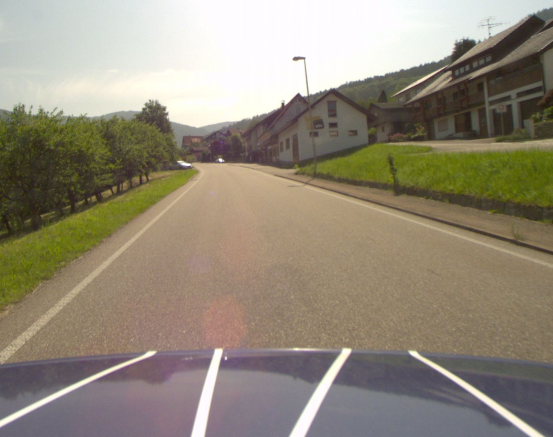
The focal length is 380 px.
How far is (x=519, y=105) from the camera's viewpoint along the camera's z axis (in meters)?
35.6

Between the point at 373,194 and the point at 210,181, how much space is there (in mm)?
14423

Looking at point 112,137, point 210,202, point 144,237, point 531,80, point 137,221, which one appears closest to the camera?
point 144,237

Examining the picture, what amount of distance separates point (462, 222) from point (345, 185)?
10.3 m

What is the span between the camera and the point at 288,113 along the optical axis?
69.7 meters

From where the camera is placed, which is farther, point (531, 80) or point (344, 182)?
point (531, 80)

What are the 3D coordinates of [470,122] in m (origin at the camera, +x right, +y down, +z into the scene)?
(20.79, -10.72, 44.23)

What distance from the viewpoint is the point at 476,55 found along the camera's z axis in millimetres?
42110

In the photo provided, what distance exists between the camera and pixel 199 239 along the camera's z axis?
7.88 meters

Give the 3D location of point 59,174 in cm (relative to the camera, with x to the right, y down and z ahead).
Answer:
(-1004, -195, 1606)

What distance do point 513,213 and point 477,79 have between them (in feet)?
116

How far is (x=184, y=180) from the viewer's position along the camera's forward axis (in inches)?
1042

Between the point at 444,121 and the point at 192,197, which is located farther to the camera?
the point at 444,121

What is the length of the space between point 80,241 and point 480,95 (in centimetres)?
4297

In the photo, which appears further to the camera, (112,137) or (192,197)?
(112,137)

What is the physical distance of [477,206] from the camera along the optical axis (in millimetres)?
10119

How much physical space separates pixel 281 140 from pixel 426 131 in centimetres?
1933

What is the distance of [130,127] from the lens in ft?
92.5

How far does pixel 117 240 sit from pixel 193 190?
38.8 feet

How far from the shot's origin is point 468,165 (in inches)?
516

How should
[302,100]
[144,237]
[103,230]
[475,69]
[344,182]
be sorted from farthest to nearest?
[302,100] → [475,69] → [344,182] → [103,230] → [144,237]

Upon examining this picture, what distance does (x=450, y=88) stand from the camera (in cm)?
4365

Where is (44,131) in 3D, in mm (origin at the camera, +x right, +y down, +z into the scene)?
(-9403, -3424, 13751)
